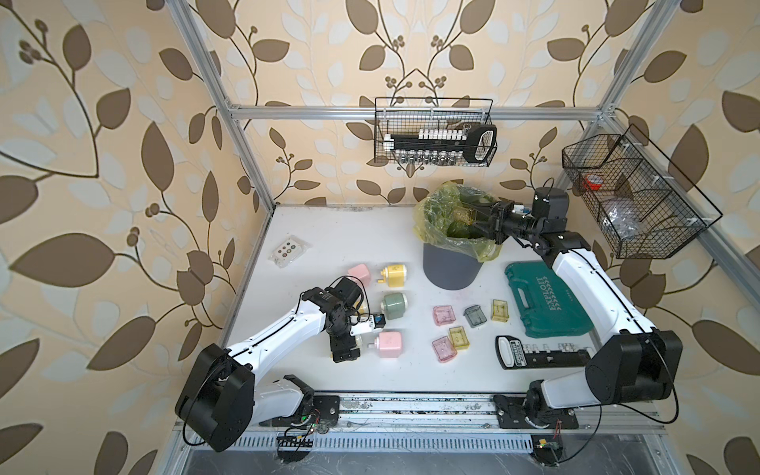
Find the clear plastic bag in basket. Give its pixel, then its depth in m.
(624, 219), 0.712 m
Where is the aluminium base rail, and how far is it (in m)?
(380, 412), 0.767 m
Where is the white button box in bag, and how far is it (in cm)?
(290, 248), 105.1 cm
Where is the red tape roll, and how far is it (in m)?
(592, 182), 0.819 m
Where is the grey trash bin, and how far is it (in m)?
(445, 270), 1.009 m
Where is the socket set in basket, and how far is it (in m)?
(477, 143), 0.850 m
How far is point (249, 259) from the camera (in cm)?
111.8
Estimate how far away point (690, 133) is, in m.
0.672
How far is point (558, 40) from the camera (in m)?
0.789
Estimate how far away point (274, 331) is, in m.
0.501
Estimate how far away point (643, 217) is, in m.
0.753
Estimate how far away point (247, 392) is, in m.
0.416
